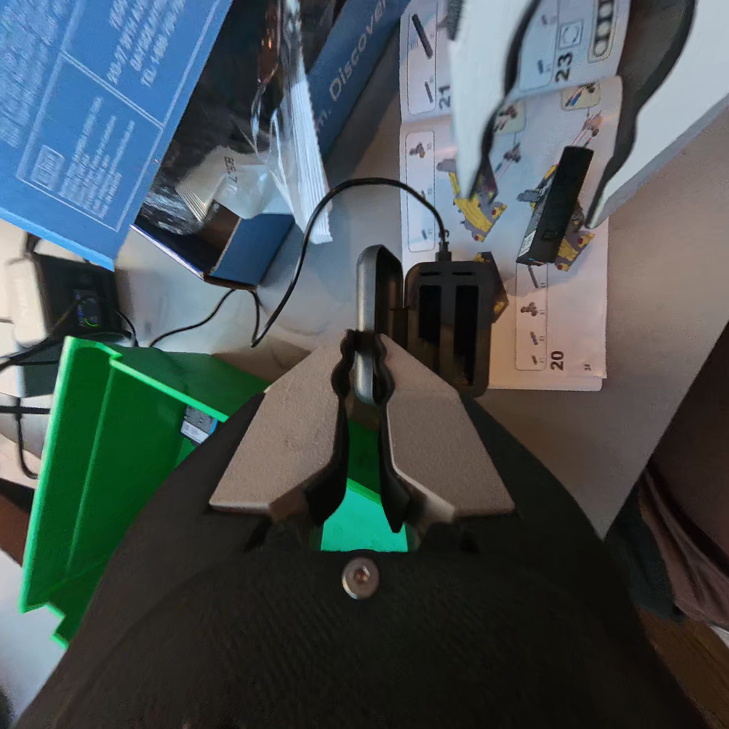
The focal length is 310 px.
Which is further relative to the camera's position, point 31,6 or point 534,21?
point 534,21

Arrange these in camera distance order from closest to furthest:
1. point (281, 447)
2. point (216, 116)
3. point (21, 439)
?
point (281, 447) < point (216, 116) < point (21, 439)

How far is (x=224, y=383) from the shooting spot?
212 millimetres

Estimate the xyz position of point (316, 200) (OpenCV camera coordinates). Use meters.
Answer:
(-0.023, -0.078, 0.145)

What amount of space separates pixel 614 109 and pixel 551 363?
149 mm

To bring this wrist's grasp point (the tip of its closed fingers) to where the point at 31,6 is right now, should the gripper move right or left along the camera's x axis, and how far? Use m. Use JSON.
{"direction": "left", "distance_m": 0.111}

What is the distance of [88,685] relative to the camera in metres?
0.040

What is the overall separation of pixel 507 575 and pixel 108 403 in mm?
264

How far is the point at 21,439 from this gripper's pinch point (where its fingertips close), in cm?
42.8

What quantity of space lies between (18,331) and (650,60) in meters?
0.488

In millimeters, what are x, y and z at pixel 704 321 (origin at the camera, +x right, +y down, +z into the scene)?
(202, -26, 182)

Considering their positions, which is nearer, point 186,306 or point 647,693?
point 647,693

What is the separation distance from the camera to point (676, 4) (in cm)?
17.3

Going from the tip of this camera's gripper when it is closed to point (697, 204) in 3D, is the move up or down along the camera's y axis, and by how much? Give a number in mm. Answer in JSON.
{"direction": "up", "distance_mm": 78}

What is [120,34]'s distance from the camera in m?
0.110

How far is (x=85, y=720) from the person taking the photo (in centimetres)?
3.7

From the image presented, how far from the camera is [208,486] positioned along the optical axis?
0.068 m

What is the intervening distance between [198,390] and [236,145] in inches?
5.65

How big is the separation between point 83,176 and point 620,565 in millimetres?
473

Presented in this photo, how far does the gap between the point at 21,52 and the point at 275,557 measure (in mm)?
182

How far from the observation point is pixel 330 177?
0.235 m

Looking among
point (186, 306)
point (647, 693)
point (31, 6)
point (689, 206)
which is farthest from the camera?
point (186, 306)

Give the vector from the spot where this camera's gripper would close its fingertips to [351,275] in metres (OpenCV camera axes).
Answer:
(-0.010, -0.054, 0.086)

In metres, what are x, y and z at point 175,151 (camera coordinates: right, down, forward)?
(-0.104, -0.117, 0.168)

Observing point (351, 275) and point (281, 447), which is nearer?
point (281, 447)

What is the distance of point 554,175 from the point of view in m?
0.160

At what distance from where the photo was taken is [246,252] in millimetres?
220
